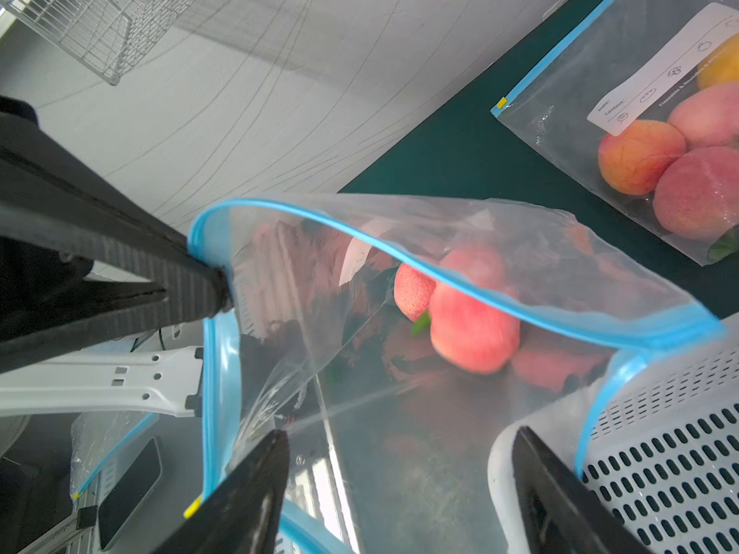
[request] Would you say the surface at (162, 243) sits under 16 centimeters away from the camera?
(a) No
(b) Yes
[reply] (b) Yes
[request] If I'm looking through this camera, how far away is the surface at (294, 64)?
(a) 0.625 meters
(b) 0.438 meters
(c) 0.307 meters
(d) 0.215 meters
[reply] (b) 0.438 meters
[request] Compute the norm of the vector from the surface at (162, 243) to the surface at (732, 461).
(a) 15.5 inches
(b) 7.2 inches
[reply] (a) 15.5 inches
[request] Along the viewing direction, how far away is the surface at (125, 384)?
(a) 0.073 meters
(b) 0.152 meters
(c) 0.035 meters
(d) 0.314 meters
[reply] (d) 0.314 meters
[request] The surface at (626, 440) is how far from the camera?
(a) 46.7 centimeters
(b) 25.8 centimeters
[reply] (b) 25.8 centimeters
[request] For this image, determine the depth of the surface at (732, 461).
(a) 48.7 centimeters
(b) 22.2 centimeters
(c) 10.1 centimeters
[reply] (b) 22.2 centimeters
